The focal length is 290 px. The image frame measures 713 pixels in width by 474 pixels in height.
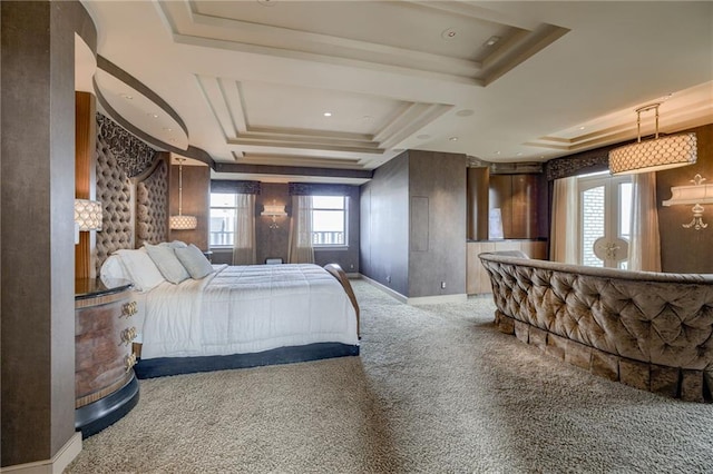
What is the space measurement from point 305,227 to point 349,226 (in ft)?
4.13

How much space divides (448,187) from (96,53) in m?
5.06

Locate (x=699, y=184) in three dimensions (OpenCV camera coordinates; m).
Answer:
(4.54, -0.70, 3.90)

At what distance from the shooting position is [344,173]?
720cm

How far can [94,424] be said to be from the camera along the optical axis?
1.87 metres

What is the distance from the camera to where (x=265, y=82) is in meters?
3.23

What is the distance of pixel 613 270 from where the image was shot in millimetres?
2309

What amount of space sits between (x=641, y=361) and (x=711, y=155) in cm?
353

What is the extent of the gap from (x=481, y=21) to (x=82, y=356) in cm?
372

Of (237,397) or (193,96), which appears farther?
(193,96)

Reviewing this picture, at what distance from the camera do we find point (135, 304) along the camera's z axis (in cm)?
228

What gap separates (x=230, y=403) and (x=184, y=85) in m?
3.01

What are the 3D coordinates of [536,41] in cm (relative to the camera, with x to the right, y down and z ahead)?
(149, -162, 243)

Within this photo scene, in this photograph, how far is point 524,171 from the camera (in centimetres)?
652

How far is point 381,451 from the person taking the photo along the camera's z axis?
1.73 meters

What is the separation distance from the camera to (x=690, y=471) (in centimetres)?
159

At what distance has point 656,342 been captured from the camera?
2.30 metres

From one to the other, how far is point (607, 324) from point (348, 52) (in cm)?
326

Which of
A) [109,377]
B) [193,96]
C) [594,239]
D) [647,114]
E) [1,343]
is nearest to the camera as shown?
[1,343]

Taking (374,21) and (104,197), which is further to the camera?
(104,197)

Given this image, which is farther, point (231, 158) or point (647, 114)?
point (231, 158)

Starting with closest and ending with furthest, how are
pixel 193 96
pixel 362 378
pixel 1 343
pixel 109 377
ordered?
pixel 1 343
pixel 109 377
pixel 362 378
pixel 193 96

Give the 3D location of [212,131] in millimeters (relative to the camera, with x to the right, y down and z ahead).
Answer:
(-2170, -1583, 4426)
